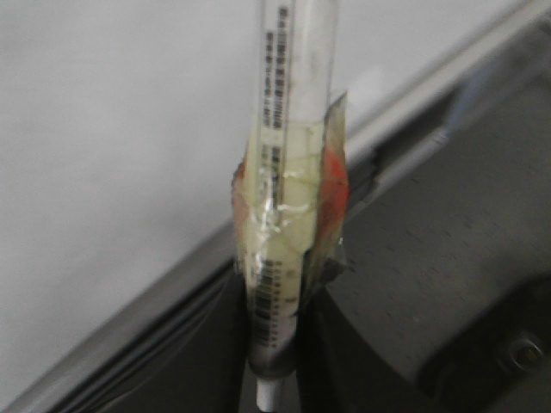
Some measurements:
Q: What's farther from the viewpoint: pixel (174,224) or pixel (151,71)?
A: pixel (174,224)
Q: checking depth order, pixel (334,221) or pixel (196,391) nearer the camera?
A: pixel (196,391)
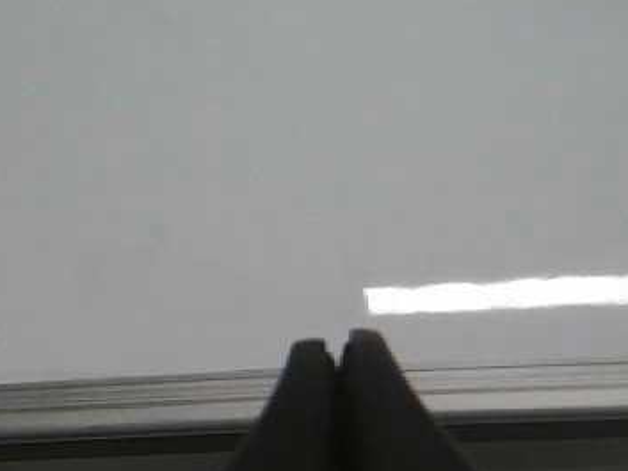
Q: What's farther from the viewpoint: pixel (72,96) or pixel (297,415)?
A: pixel (72,96)
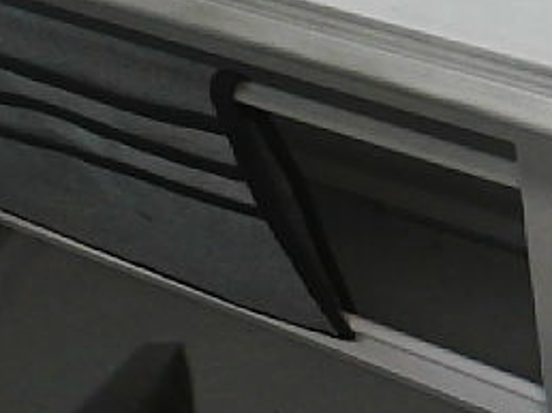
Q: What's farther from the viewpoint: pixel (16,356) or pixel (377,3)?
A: pixel (16,356)
